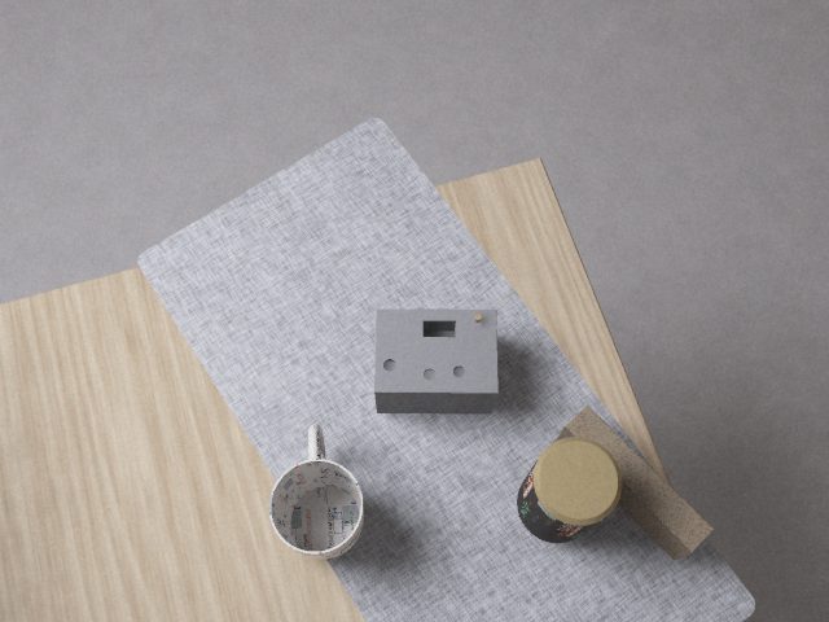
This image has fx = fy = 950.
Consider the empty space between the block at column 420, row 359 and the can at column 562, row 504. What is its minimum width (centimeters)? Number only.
6.2
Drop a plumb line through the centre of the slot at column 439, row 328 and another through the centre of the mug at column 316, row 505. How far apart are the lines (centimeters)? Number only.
17.8
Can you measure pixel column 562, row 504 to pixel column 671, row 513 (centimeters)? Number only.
11.4
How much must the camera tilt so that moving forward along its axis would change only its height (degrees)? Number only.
20
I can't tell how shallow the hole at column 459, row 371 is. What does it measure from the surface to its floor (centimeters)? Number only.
0.5
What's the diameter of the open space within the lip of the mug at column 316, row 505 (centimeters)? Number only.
6.8
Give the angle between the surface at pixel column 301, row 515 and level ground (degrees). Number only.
1
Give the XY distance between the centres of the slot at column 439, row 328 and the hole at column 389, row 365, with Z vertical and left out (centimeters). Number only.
5.2
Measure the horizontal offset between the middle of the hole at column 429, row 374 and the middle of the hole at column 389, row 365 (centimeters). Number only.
3.4
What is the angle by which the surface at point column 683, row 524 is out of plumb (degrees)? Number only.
90
